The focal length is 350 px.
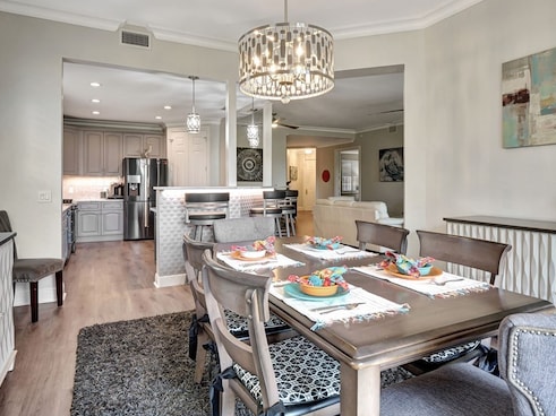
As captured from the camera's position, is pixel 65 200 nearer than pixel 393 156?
Yes

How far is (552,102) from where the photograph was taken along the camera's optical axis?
271 centimetres

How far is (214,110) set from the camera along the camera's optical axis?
7.40 meters

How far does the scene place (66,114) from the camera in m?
7.36

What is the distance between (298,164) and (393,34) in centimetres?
1053

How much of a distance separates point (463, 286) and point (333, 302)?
609 millimetres

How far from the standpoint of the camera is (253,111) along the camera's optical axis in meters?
6.59

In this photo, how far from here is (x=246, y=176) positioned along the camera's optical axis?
857 centimetres

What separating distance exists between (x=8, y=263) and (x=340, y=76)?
3.71m

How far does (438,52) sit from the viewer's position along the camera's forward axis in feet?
12.0

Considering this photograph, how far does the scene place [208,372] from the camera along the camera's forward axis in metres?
2.22

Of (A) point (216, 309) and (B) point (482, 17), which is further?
(B) point (482, 17)

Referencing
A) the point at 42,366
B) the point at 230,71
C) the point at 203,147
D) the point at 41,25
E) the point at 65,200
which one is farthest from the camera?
the point at 203,147

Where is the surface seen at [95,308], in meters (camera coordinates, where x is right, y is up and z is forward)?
(-1.76, -0.96, 3.38)

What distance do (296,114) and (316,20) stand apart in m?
4.17

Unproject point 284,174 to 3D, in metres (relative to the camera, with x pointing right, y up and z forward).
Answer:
(0.18, 0.91, 9.43)

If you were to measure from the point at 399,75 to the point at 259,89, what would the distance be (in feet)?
11.4

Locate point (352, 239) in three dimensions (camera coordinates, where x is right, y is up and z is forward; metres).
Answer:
(1.25, -0.51, 5.91)

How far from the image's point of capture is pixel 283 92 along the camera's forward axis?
2.54m

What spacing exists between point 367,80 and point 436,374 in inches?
196

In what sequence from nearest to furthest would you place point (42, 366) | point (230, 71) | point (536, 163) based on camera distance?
1. point (42, 366)
2. point (536, 163)
3. point (230, 71)

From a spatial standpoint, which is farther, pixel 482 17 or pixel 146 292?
pixel 146 292

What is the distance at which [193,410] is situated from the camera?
1.84 meters
